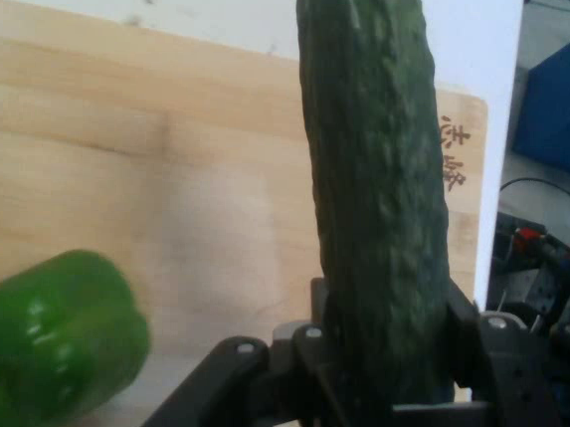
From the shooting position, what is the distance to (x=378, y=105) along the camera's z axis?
0.444ft

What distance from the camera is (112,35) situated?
12.64 inches

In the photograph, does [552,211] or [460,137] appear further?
[552,211]

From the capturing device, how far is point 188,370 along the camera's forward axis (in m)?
0.298

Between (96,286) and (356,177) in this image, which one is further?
(96,286)

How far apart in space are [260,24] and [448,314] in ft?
0.825

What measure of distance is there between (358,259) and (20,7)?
0.857ft

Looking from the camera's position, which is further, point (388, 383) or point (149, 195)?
point (149, 195)

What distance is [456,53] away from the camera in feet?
1.203

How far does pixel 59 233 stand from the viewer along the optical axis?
297mm

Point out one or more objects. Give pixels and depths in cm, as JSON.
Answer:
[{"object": "pepper", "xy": [41, 355], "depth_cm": 21.2}]

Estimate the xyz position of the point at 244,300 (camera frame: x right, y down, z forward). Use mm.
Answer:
(-21, 45, 309)

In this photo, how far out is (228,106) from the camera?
32.7 centimetres

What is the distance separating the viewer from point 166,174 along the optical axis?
313 mm

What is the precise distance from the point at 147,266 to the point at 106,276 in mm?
48

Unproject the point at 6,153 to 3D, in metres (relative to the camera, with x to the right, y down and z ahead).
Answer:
(-0.138, -0.030, 0.298)

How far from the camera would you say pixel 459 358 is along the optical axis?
145 mm

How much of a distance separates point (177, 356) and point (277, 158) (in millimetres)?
116
